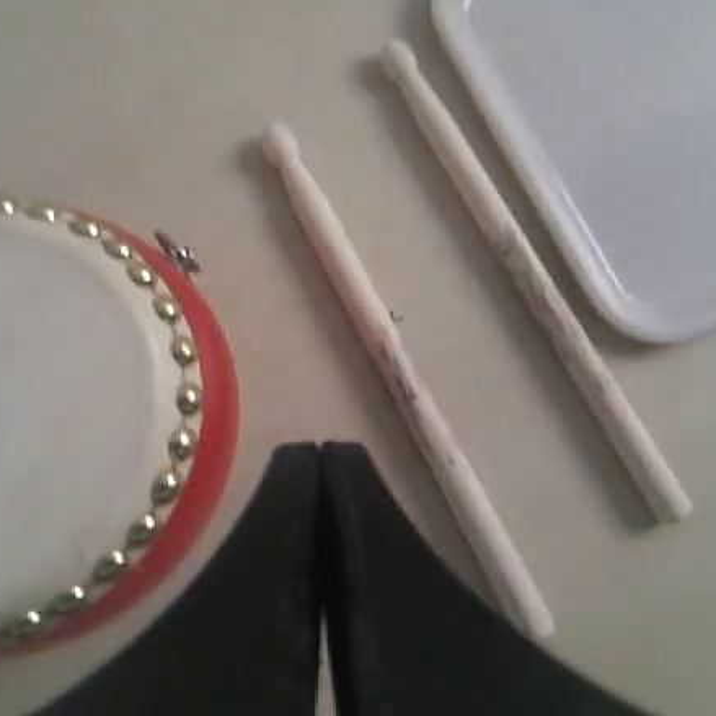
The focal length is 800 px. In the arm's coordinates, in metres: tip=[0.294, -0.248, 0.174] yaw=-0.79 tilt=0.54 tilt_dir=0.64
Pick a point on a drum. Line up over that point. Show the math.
Drum: pixel (15, 398)
Where the gripper would land: (272, 457)
Offset right in the image ≈ -0.069 m
Offset up in the image ≈ 0.018 m
Image right, in the arm's axes = (cos(yaw), sin(yaw)) = (cos(-0.79), sin(-0.79)) = (0.704, -0.710)
Image up, in the arm's axes = (-sin(yaw), cos(yaw)) = (0.710, 0.704)
Move = offset right · image right + offset up · image up = -0.069 · (0.704, -0.710) + 0.018 · (0.710, 0.704) = (-0.036, 0.062) m
New position = tip + move = (0.294, -0.248) + (-0.036, 0.062) = (0.258, -0.186) m
Length of the move = √((-0.036)² + 0.062²) = 0.072 m
Lined up to begin with (within 0.02 m)? 0.072 ≥ 0.02, so no
